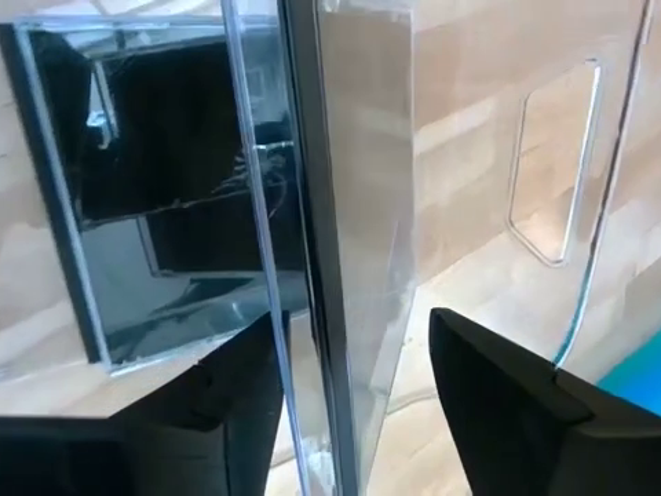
> Camera-to-surface at column 124, row 334 range?
About 19.0 centimetres from the camera.
> Camera-to-surface at column 486, row 334 range?
About 9.2 centimetres from the camera.
> Camera-to-surface at column 544, row 166 range?
About 32.0 centimetres from the camera.
> Camera-to-surface at column 405, row 193 range?
About 25.6 centimetres from the camera.
> Camera-to-surface at column 639, row 371 range?
About 49.1 centimetres from the camera.
> Camera-to-surface at column 244, row 97 range?
About 18.4 centimetres from the camera.
